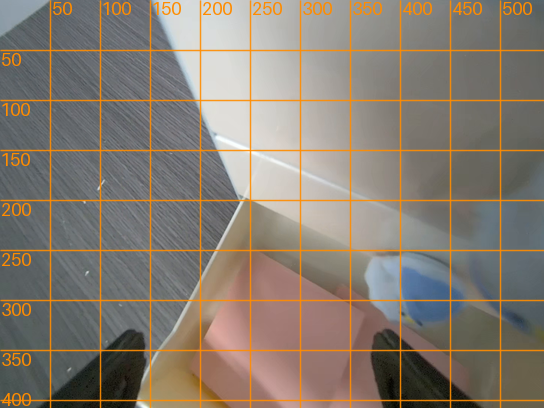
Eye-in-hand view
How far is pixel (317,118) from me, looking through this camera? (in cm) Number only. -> 6.2
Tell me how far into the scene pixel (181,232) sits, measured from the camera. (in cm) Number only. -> 18.9
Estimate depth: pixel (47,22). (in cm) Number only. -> 28.2
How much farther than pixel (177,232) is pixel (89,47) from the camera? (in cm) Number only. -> 7.2
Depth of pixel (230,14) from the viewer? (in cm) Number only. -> 5.0
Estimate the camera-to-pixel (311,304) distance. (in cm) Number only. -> 15.4
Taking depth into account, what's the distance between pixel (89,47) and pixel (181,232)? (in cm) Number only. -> 23.2
